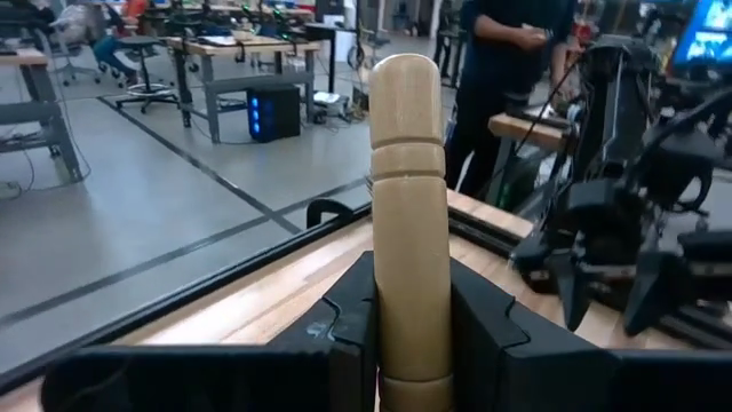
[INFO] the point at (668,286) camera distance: 1 foot.
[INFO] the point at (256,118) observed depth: 11 feet.
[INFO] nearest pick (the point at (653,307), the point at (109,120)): The point at (653,307).
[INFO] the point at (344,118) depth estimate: 14 feet.
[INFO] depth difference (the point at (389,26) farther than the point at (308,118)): 3 feet.
